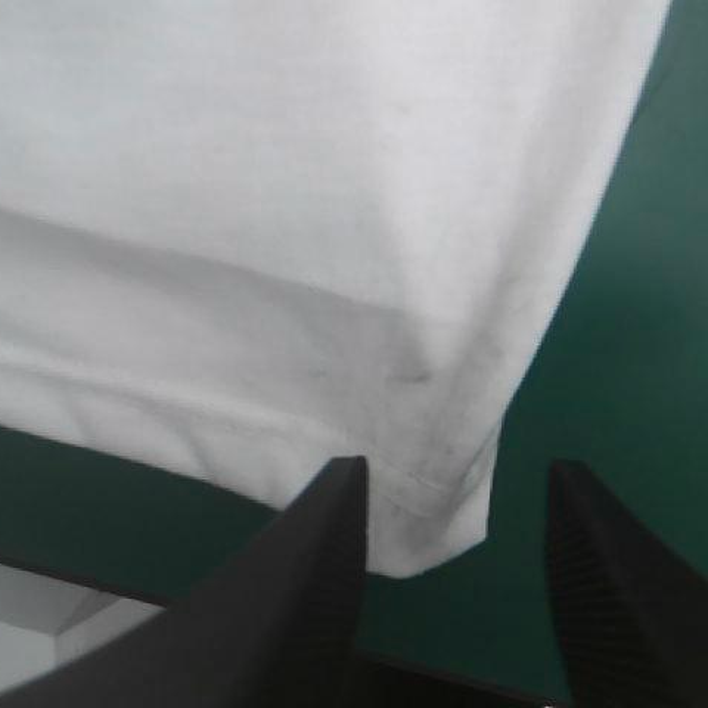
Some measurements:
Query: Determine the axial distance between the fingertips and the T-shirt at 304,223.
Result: 41 mm.
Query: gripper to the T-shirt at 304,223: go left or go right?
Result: Left.
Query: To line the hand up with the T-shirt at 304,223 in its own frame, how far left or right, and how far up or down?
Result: Left: 30 mm, then up: 39 mm.
